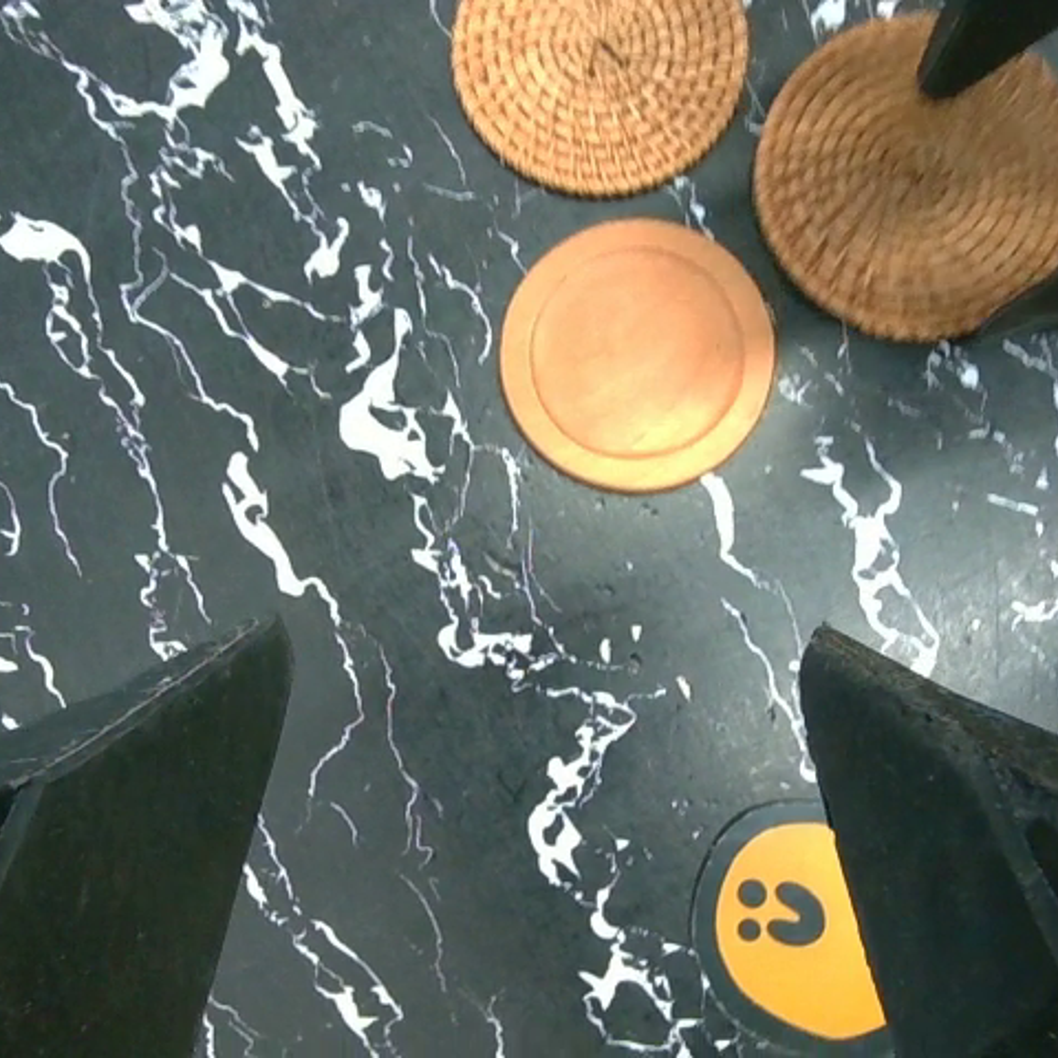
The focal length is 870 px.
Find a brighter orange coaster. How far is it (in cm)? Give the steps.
Pixel: (638, 364)
Edge pixels: (541, 260), (733, 452)
Apparent span = √((733 − 541)² + (452 − 260)²) = 272 px
Actual span ≈ 9.0 cm
Depth = focal length × actual span ÷ apparent span = 870 × 9.0 ÷ 272 = 28.8 cm
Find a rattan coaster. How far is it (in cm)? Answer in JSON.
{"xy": [911, 210], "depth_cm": 28.0}
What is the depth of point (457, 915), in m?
0.291
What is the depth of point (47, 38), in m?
0.299
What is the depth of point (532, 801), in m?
0.290
